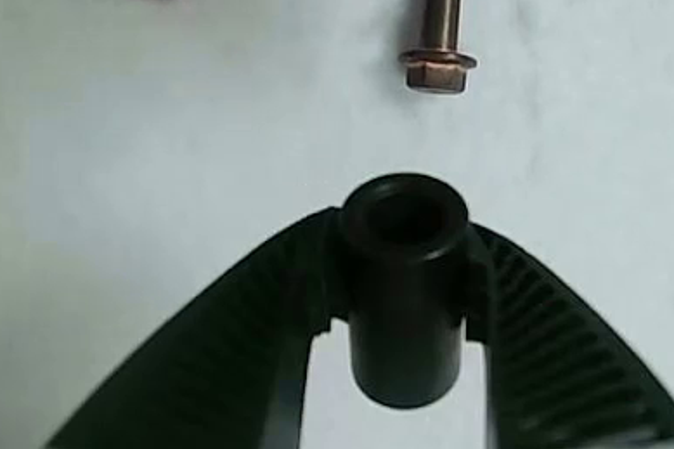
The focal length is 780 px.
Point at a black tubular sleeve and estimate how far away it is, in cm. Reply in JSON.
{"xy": [406, 297], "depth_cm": 11.6}
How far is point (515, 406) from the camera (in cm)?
9.0
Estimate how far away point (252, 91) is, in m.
0.21
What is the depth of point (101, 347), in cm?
20.8
